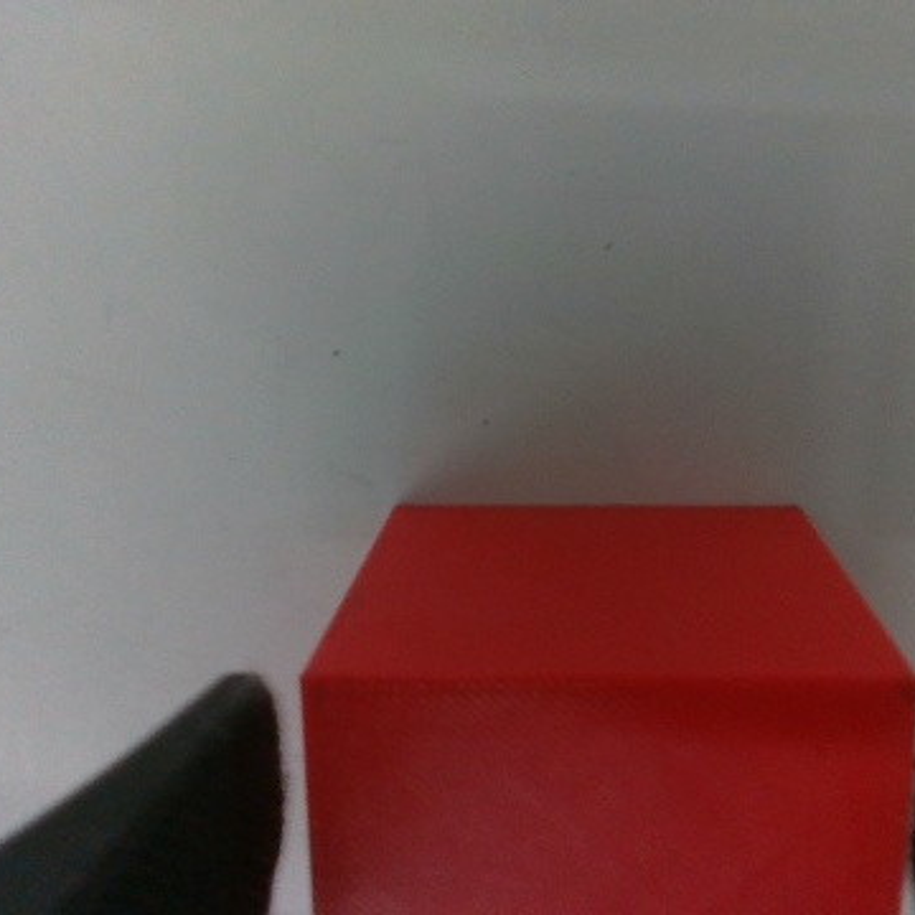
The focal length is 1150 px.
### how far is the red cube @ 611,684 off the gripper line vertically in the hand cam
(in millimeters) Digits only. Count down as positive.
-22

